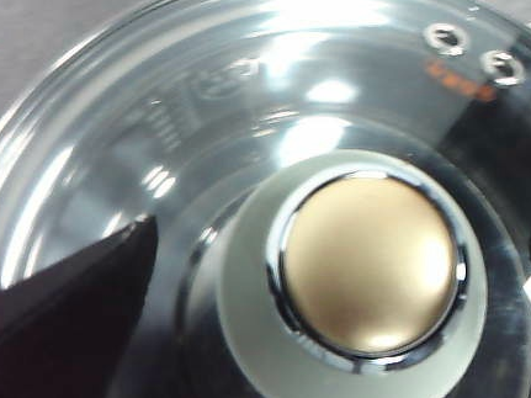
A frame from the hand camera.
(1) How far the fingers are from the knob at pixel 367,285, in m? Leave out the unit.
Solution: 0.013
